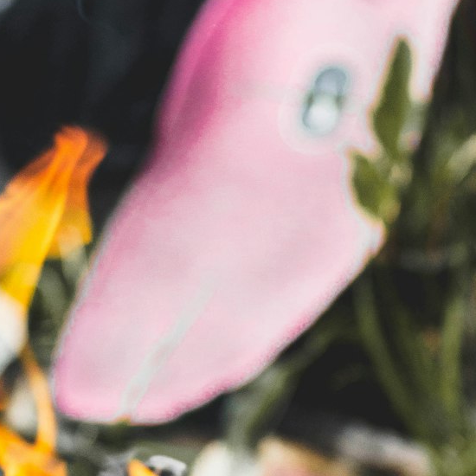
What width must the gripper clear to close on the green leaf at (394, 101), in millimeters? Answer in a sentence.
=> To fit around the green leaf at (394, 101), the fingers should spread 12 millimeters.
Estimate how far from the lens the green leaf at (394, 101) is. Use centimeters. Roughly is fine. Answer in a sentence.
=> The depth of the green leaf at (394, 101) is 50 centimeters.
